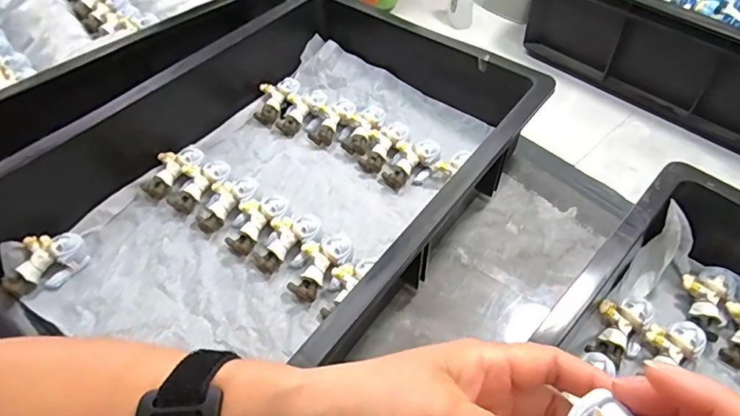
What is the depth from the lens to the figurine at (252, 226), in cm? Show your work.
Edge pixels: (280, 196), (231, 251)
Physical size parallel to the image plane ~ 6.5 cm
Apparent size = sqrt((280 - 231)**2 + (251 - 196)**2) = 74 px
Focal length ~ 490 px
Depth = focal length * physical size / apparent size = 490 * 6.5 / 74 = 43.0 cm
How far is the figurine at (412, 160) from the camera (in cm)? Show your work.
Edge pixels: (381, 180), (434, 141)
Physical size parallel to the image plane ~ 6.4 cm
Apparent size = sqrt((434 - 381)**2 + (180 - 141)**2) = 66 px
Depth = focal length * physical size / apparent size = 490 * 6.4 / 66 = 47.5 cm
